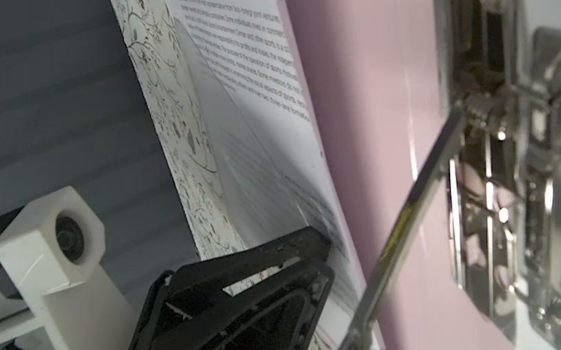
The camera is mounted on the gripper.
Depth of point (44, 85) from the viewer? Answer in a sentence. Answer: It's 56.3cm away.
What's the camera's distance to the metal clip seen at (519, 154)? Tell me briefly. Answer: Estimated at 8.9cm.
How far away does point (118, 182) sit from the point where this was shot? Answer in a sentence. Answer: I'd estimate 64.4cm.
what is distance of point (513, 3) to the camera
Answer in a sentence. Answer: The depth is 7.5cm.
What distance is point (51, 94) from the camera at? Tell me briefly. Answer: Approximately 56.9cm.
